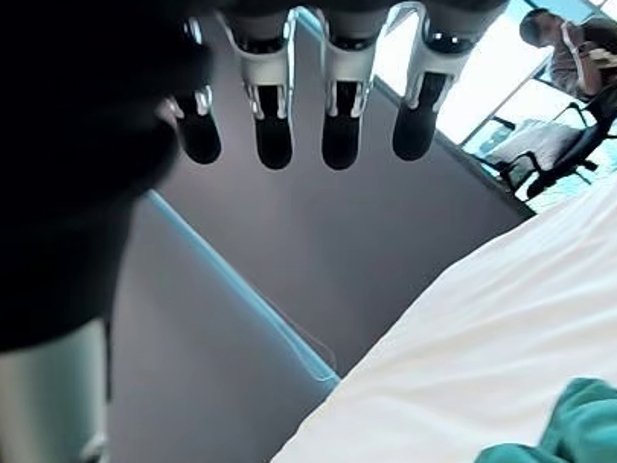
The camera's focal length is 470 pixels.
> does the camera sit more than 0.034 metres from point (63,300)
Reply YES or NO.
YES
> Point (360,102) and point (63,357): which one is nearer to the camera?
point (63,357)
> For this image, determine the depth of point (162,119).
0.066 metres
> What's the range from the camera to point (444,87)?
0.164 metres
> If I'm looking through this camera, how far away is point (236,2)?
0.076 metres
